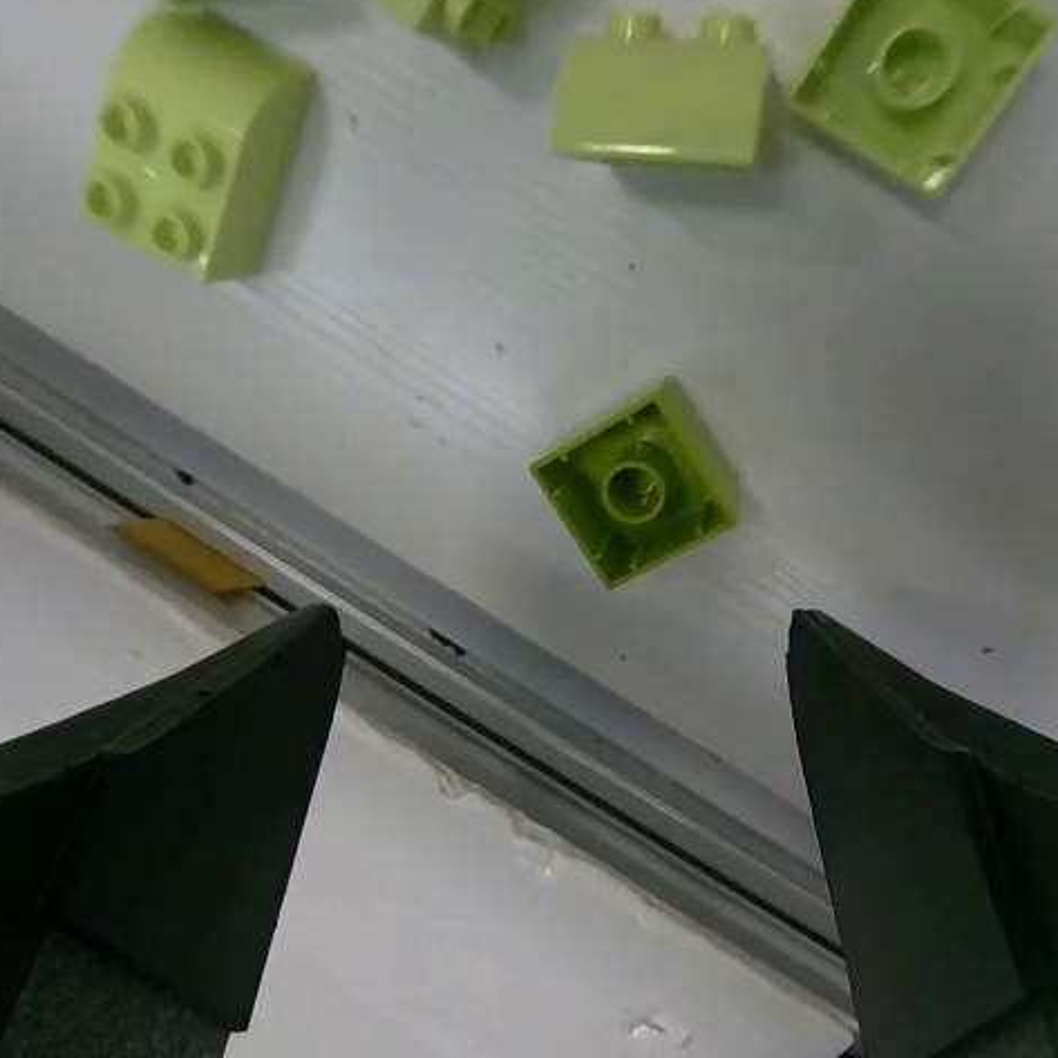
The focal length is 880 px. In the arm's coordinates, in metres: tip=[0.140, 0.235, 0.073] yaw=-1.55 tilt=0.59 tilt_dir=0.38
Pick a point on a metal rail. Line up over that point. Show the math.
Metal rail: pixel (419, 634)
Spot straight below the gripper: (613, 546)
Offset right in the picture: about -0.057 m
Offset up in the picture: about -0.037 m
Picture right, in the arm's axes = (cos(yaw), sin(yaw)) = (cos(-1.55), sin(-1.55)) = (0.021, -1.000)
Picture up, in the arm's axes = (-sin(yaw), cos(yaw)) = (1.000, 0.021)
Move = offset right * picture right + offset up * picture up = -0.057 * (0.021, -1.000) + (-0.037) * (1.000, 0.021) = (-0.038, 0.056) m
Target = tip + move = (0.140, 0.235) + (-0.038, 0.056) = (0.102, 0.291) m
Length of the move = sqrt((-0.038)^2 + 0.056^2) = 0.068 m
Lined up to begin with (within 0.02 m)? 0.068 >= 0.02, so no
